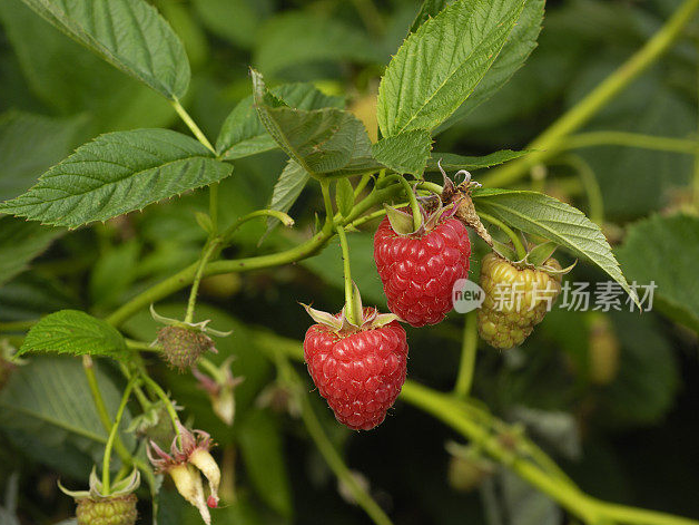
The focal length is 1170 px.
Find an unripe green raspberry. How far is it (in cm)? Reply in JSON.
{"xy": [513, 300], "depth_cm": 22.2}
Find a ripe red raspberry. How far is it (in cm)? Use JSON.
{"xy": [357, 367], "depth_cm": 22.3}
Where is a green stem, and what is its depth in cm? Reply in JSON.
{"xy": [114, 437], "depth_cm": 25.1}
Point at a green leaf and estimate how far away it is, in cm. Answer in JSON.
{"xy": [118, 178], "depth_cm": 23.0}
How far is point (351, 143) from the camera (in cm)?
20.8
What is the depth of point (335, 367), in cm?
22.6
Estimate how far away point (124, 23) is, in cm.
26.2
